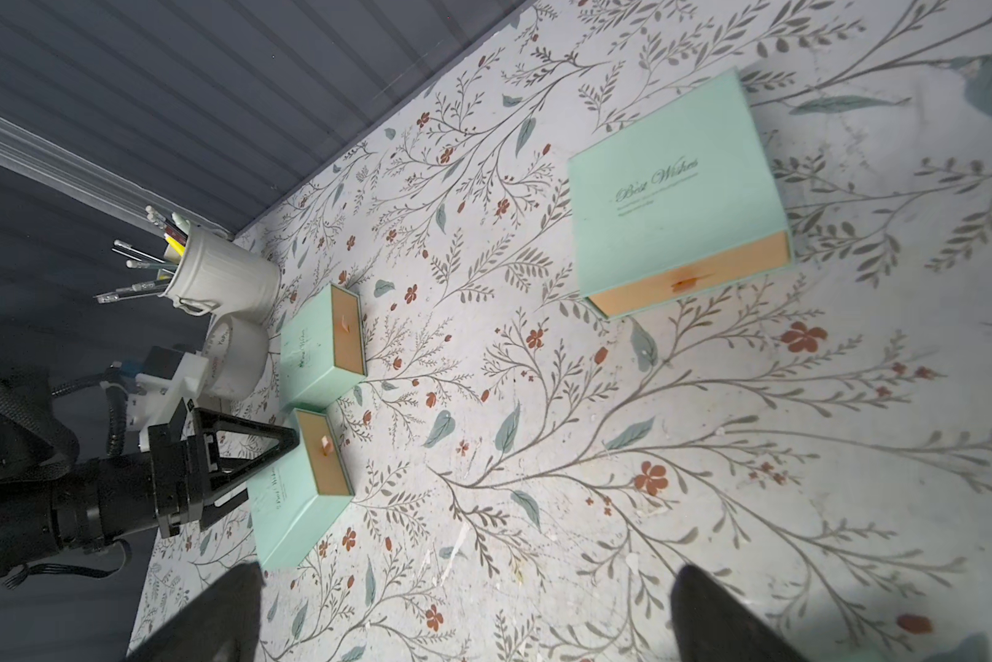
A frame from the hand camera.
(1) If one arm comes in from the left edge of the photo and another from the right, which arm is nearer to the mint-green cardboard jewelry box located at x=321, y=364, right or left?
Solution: left
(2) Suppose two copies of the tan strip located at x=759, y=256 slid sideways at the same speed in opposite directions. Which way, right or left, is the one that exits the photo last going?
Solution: left
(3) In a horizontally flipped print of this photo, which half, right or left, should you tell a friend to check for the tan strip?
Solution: left
